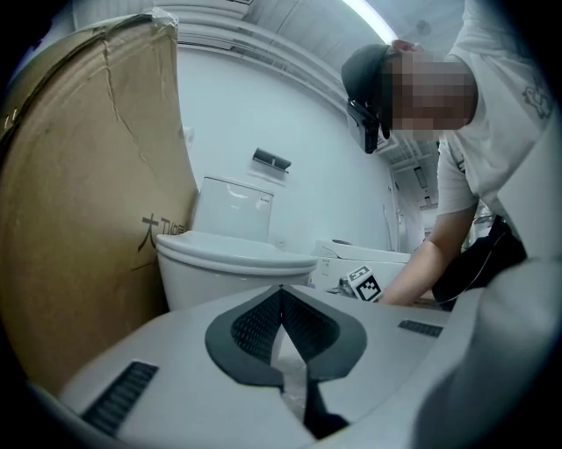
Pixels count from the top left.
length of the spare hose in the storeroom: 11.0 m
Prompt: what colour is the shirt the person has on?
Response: white

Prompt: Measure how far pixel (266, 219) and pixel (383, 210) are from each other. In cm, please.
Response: approx. 215.0 cm

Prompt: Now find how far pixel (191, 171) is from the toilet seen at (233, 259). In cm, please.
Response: approx. 41.6 cm

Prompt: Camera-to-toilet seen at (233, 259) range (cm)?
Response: approx. 13.7 cm

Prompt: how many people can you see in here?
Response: there's just one person.

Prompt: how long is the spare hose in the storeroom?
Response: 11.0 m

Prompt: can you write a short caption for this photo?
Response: a gripper's view of a bathroom-like space, with a person in a cap leaning in beside a toilet and a big cardboard box.

